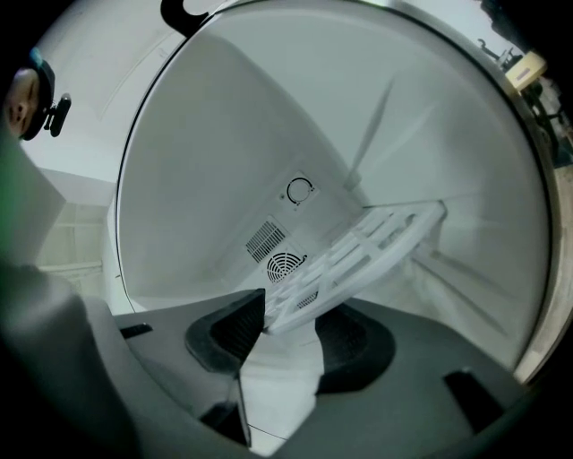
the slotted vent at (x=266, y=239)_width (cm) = 5
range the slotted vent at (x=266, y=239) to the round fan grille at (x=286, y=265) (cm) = 6
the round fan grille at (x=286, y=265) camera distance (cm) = 25
